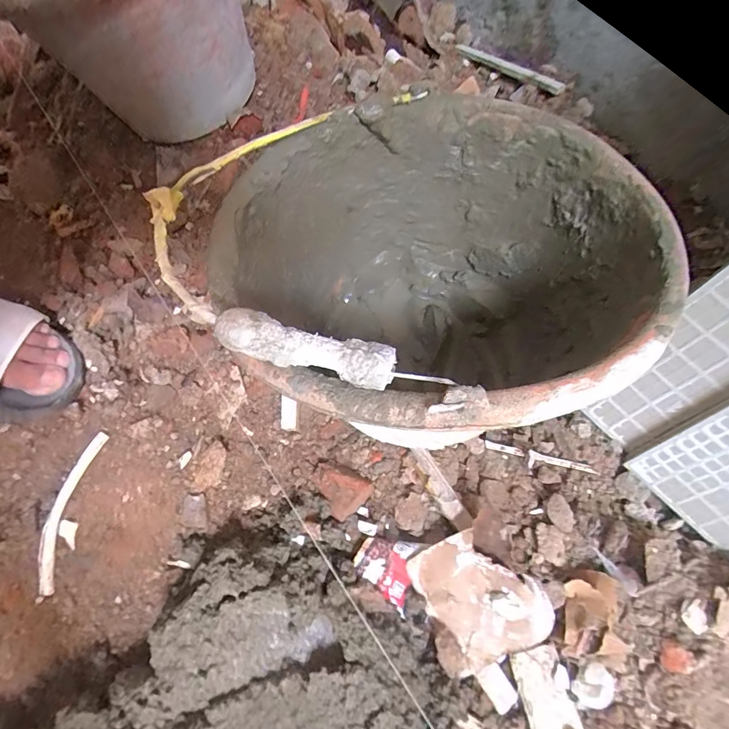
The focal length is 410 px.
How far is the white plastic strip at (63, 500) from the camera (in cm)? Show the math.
Endpoints: (98, 433), (38, 600)
Actual span ≈ 17.1 cm
Span in pixels = √((98 − 38)² + (600 − 433)²) = 177 px
Distance = focal length × actual span ÷ span in pixels = 410 × 17.1 ÷ 177 = 39.6 cm
